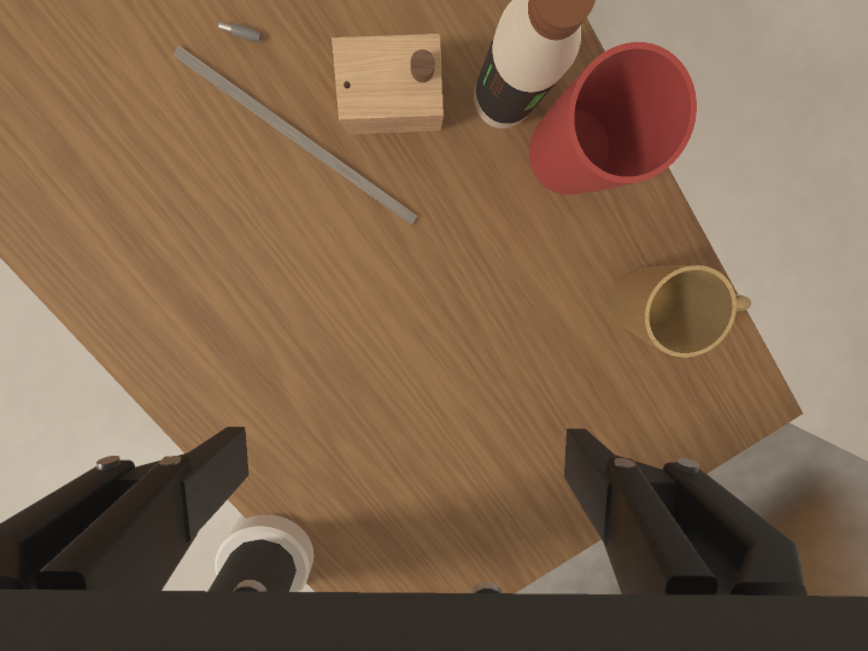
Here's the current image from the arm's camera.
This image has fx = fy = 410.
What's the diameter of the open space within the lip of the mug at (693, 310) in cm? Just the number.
6.4

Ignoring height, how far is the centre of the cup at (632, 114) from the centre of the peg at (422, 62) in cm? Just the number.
13.3

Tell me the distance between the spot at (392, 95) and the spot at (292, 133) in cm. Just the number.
9.4

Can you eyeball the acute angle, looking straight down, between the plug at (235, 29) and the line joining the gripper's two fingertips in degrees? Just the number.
14

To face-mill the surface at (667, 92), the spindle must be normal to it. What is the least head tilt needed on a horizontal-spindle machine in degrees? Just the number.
1

